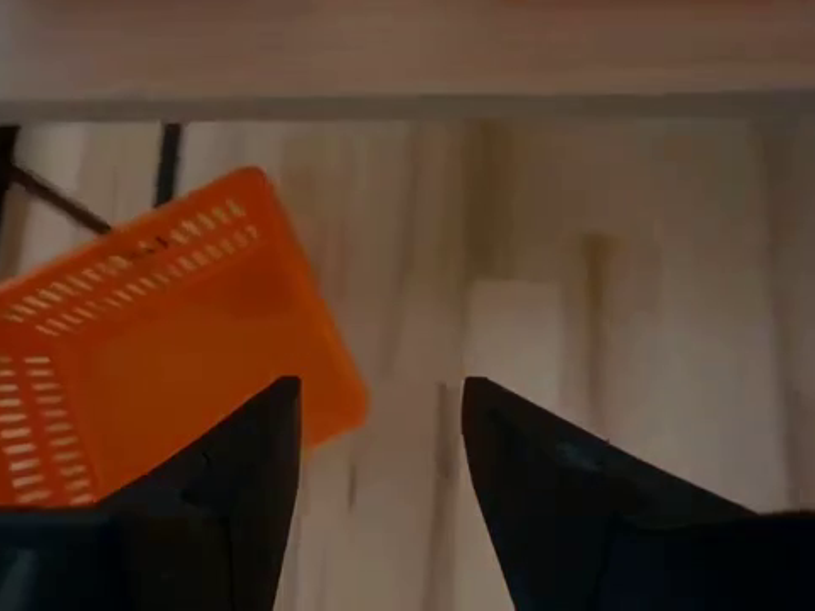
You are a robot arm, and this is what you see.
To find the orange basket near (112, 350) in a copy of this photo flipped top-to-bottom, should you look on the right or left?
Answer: left
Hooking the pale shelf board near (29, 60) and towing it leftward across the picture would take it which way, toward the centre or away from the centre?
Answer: away from the centre
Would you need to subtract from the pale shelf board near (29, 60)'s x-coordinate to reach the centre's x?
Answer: no
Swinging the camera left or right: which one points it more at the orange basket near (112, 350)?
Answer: left
